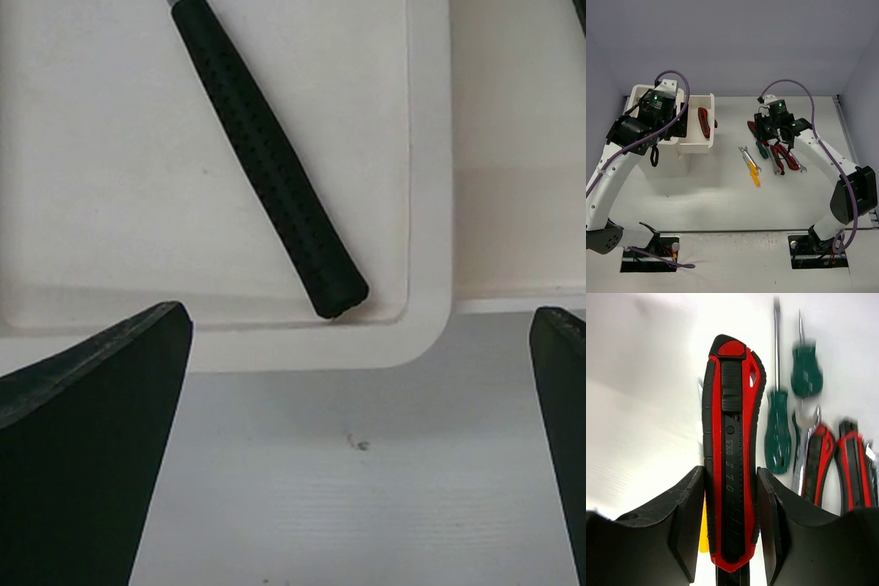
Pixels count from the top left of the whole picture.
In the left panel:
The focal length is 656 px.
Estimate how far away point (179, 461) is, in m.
0.49
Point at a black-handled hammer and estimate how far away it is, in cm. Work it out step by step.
Position in the image: (256, 150)
Opposite edges: (201, 78), (242, 57)
Size in pixels = sqrt((242 - 201)**2 + (78 - 57)**2) = 46 px
Actual size ~ 1.6 cm
Distance from the camera = focal length * actual size / size in pixels = 656 * 1.6 / 46 = 22.8 cm
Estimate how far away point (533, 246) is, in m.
0.31
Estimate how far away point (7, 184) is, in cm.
25.7
